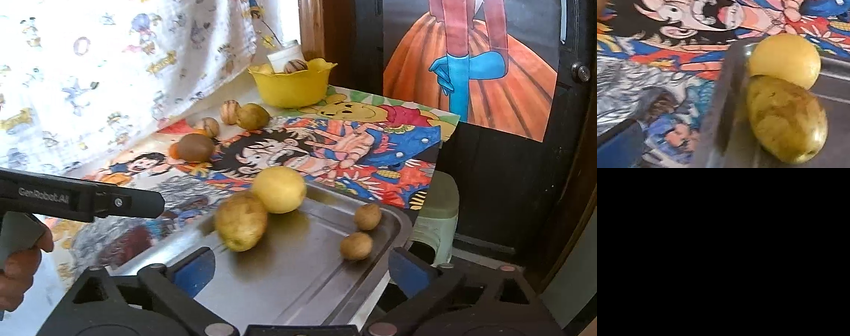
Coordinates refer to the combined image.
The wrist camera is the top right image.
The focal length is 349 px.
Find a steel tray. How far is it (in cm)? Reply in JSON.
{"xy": [844, 102], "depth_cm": 31.4}
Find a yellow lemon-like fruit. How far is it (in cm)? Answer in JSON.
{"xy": [784, 59], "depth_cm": 27.6}
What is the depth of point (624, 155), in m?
0.11
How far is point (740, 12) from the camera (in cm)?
40.7
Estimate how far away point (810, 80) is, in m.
0.28
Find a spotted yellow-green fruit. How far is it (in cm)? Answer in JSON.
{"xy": [786, 119], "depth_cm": 22.4}
